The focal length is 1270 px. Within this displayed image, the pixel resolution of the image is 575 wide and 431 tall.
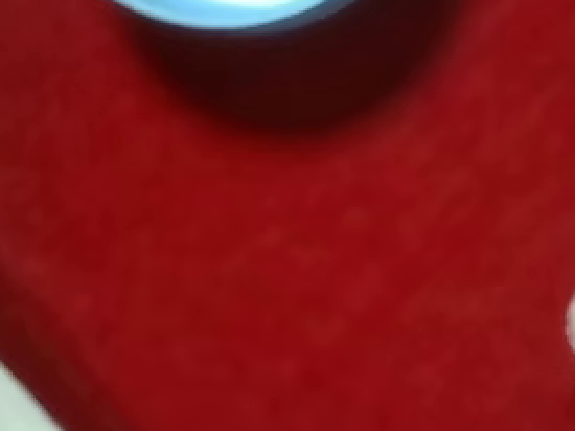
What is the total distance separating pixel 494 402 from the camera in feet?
1.26

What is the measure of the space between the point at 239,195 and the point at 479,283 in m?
0.08

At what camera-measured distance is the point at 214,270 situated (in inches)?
15.67

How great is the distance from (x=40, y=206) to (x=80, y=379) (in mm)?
56

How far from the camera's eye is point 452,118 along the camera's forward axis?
38.4cm

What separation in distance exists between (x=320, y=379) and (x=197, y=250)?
2.18 inches

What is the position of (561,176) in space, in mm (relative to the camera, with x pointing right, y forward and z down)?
(82, 379, -12)

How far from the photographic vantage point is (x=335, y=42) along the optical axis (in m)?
0.39

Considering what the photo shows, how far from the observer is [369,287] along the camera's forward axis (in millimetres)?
390

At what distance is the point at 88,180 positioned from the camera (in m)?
0.40

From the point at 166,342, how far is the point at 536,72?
0.14m

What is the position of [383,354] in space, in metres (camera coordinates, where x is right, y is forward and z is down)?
(0.029, 0.389, 0.043)

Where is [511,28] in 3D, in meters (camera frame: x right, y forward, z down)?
(0.067, 0.381, -0.056)

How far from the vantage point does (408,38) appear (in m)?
0.39

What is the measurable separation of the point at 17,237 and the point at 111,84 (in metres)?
0.06

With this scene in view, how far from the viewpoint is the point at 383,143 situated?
38.8 cm

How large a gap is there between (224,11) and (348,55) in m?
0.04

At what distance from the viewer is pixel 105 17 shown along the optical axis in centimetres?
40.2
